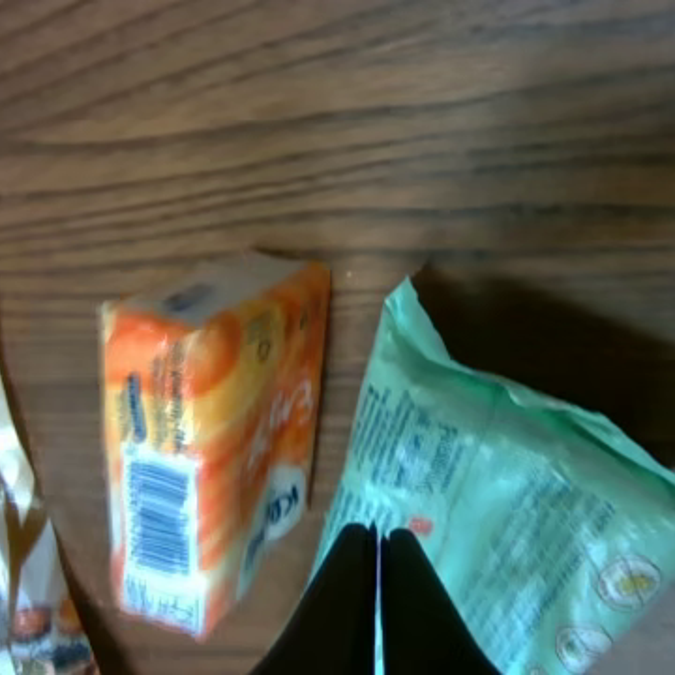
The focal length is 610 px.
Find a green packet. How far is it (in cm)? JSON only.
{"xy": [559, 525], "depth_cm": 12.2}
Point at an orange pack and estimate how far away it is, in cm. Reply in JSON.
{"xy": [212, 340], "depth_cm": 10.6}
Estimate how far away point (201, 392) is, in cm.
10.8
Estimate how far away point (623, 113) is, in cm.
11.8
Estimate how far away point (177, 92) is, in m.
0.147
